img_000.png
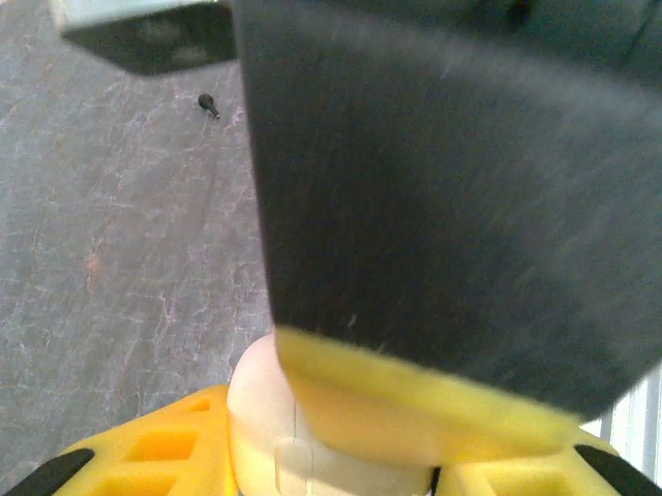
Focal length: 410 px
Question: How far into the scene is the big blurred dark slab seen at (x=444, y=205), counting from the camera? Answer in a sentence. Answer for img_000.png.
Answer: It's 0.039 meters away.

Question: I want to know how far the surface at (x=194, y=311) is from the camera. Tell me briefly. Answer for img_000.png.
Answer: 0.334 meters, roughly.

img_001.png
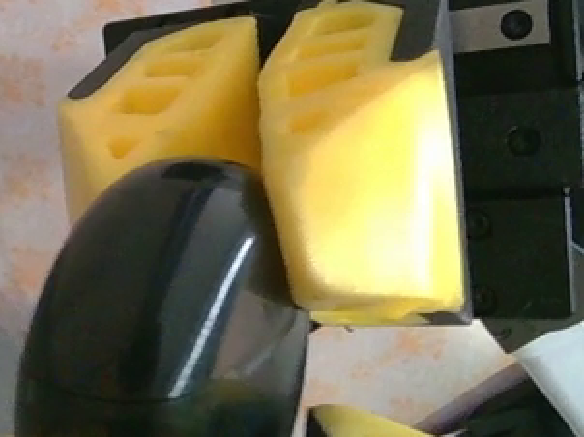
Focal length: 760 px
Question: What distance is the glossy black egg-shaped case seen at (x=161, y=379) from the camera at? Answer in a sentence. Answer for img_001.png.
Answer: It's roughly 0.068 meters from the lens.

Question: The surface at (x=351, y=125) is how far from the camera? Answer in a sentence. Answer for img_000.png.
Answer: It's 0.038 meters away.

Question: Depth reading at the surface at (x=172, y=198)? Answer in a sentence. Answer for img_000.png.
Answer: Its depth is about 0.384 meters.

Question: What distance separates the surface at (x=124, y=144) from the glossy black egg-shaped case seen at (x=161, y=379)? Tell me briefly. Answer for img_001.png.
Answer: Best guess: 0.044 meters.

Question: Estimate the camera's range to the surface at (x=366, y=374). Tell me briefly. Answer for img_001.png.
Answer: Somewhere near 0.777 meters.

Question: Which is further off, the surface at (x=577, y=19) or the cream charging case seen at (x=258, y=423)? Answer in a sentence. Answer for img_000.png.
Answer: The more distant is the cream charging case seen at (x=258, y=423).

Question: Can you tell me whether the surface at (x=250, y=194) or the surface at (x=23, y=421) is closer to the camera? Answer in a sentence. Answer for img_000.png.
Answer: The surface at (x=23, y=421) is in front.

